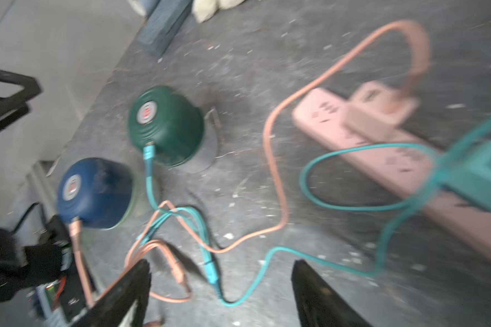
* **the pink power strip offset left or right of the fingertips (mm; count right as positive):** 166
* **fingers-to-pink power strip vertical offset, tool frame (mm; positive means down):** -6
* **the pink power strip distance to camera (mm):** 175
